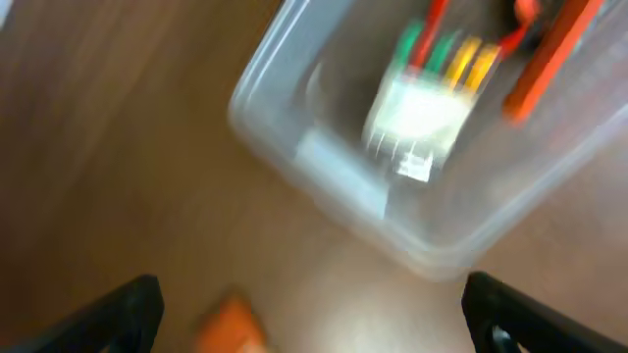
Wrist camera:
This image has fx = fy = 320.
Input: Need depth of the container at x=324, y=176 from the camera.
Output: Depth: 12.1 inches.
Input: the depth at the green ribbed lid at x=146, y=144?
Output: I can't spot any green ribbed lid.
